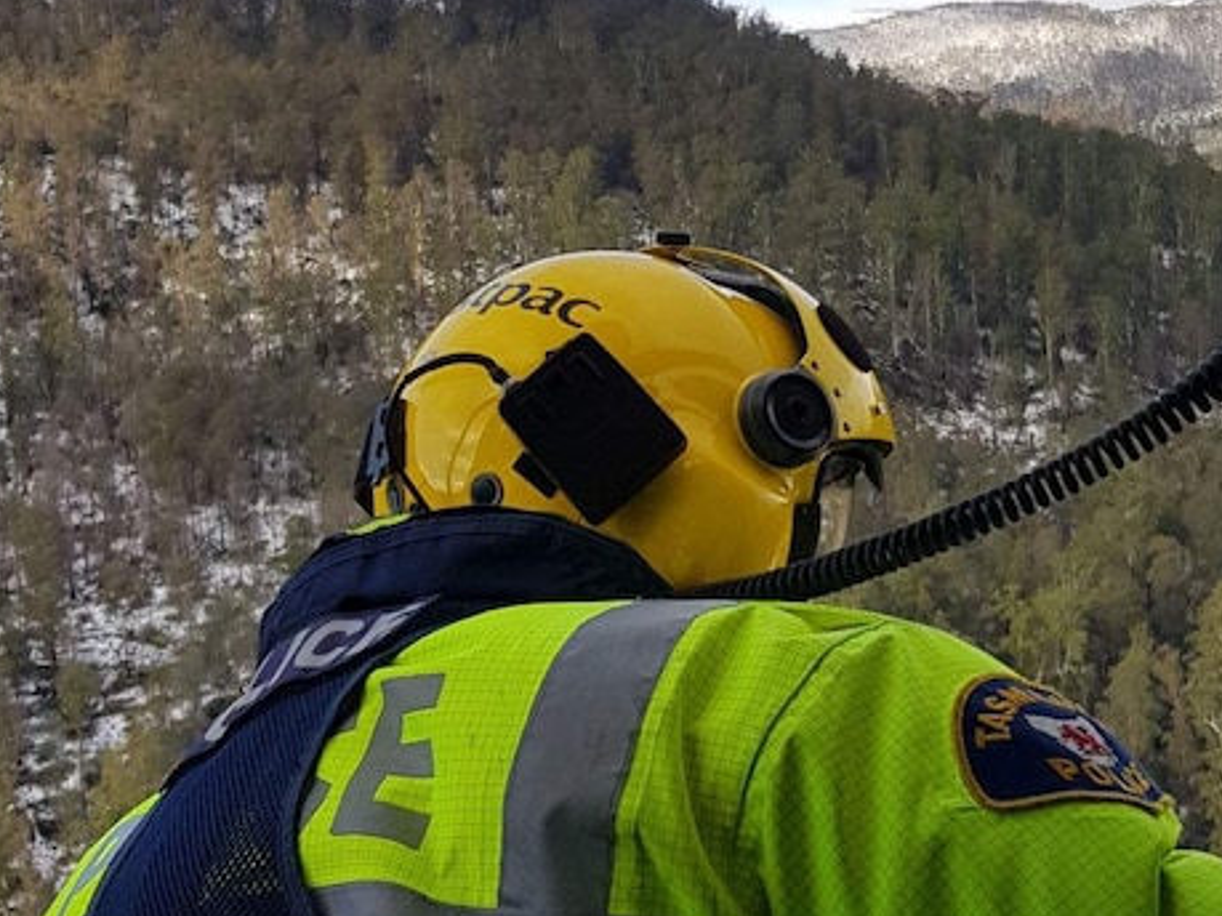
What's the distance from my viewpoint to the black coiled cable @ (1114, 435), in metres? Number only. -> 1.341
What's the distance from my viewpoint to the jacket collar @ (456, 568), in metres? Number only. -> 1.032
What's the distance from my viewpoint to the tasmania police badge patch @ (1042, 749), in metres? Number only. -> 0.882
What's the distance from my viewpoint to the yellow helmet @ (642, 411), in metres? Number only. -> 1.209
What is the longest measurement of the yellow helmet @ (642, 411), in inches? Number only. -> 10.7
